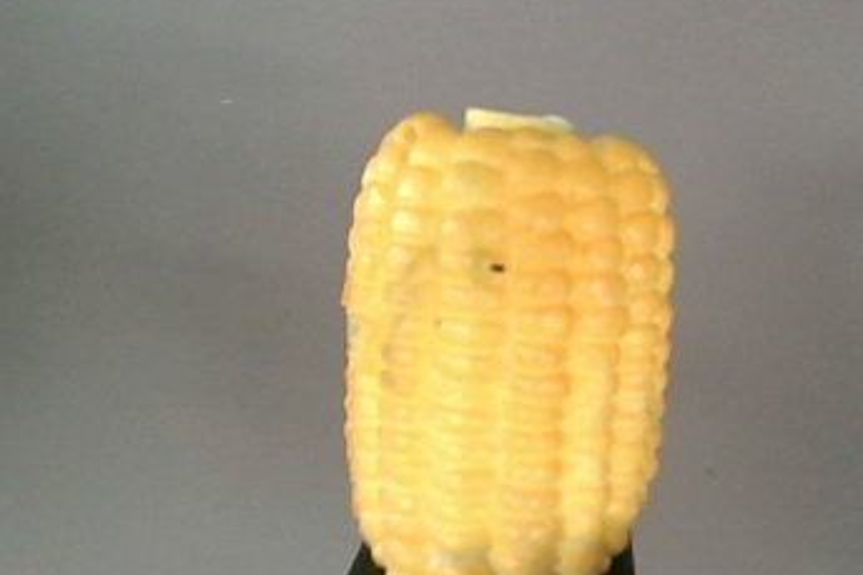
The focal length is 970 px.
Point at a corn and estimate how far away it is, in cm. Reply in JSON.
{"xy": [508, 279], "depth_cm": 12.0}
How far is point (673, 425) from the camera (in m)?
0.437
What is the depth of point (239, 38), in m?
0.420
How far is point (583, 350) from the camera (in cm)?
12.4
